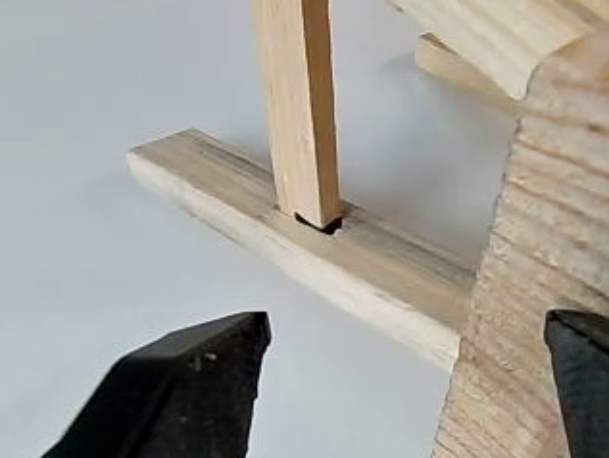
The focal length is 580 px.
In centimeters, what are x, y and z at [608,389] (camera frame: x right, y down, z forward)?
(3.9, 2.0, 6.8)

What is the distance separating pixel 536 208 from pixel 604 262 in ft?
0.045

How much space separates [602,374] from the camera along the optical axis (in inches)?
2.78

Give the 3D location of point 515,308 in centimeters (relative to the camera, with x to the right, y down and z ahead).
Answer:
(4.0, 1.5, 10.5)

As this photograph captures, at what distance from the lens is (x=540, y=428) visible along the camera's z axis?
115mm

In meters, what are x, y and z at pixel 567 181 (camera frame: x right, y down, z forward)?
(0.040, -0.007, 0.084)

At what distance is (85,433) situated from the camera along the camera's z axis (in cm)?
6.4

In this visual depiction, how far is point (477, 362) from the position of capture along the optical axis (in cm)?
12.2

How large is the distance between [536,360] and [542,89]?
0.053 m

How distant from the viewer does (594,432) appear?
0.073 metres

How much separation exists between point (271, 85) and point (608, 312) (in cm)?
15.9

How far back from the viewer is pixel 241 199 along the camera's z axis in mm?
269

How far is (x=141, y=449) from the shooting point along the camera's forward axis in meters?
0.062

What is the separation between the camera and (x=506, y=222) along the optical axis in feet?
0.321

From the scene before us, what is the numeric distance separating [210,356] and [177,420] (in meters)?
0.011

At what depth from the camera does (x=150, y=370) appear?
72mm
